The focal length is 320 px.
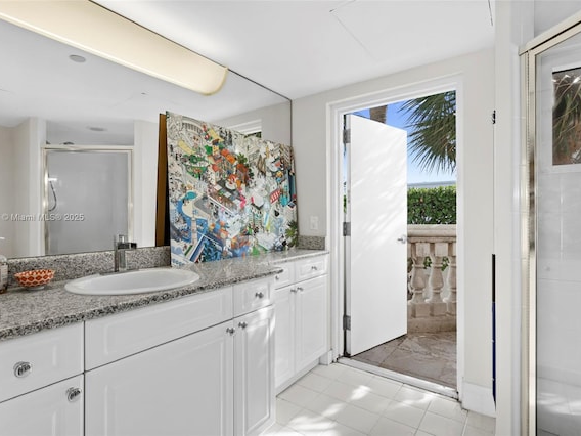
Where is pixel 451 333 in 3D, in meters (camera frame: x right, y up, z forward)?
(1.61, -1.16, 3.26)

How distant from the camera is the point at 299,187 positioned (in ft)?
9.19

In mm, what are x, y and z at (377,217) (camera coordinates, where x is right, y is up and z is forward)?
(784, 4, 2901)

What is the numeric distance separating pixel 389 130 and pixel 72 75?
2476 millimetres

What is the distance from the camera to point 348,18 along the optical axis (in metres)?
1.70

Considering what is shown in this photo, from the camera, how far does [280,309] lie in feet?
6.88

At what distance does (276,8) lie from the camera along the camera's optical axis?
160cm

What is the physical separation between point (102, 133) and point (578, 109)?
2.18 meters

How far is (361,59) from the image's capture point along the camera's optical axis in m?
2.15

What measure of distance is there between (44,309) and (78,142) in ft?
3.06

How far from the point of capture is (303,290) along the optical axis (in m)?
2.30

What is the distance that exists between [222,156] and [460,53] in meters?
1.69

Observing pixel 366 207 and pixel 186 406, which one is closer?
pixel 186 406

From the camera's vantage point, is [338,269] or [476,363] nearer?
[476,363]

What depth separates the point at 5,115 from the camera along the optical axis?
1.30 metres

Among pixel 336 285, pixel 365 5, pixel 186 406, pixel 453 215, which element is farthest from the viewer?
pixel 453 215

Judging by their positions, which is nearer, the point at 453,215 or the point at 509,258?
the point at 509,258

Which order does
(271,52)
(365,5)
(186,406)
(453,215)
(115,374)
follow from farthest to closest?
1. (453,215)
2. (271,52)
3. (365,5)
4. (186,406)
5. (115,374)

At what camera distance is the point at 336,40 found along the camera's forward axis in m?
1.90

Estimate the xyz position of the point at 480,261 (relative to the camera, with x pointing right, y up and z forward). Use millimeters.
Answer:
(1205, -277, 2072)

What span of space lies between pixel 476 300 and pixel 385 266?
919 mm

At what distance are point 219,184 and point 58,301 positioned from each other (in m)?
1.21

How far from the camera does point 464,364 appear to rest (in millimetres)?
2103
